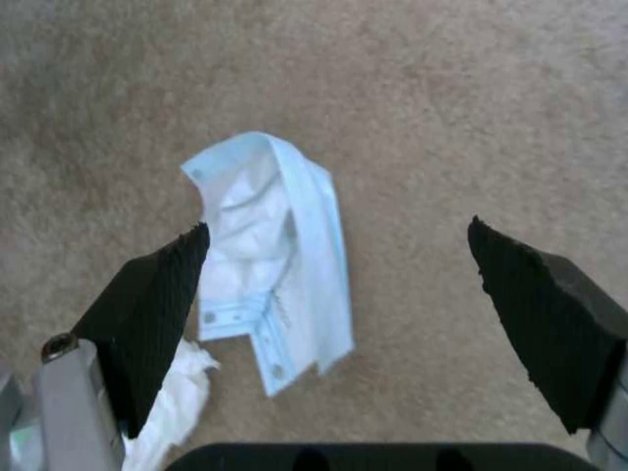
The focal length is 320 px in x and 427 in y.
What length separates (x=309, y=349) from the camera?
0.611ft

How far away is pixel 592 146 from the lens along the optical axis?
0.184 m

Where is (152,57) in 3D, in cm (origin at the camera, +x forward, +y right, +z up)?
(23.2, -11.8, 9.8)

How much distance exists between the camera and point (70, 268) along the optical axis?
0.734ft

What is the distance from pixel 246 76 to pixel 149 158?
81 mm

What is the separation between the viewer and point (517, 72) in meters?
0.195

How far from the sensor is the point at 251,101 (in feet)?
0.714

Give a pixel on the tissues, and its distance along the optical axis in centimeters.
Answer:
(275,261), 19.2 centimeters

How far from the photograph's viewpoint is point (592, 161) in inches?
7.21

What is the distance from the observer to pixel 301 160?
16.6cm

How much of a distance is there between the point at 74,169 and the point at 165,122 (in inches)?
2.95

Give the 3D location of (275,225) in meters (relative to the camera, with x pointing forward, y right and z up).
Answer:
(0.185, -0.023, 0.005)

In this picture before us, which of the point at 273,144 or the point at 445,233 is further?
the point at 445,233

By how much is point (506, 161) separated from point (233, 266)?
0.172 meters

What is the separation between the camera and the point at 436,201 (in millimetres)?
194

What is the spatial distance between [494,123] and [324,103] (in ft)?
0.347

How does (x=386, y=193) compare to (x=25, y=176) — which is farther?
(x=25, y=176)

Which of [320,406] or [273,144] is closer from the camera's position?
[273,144]
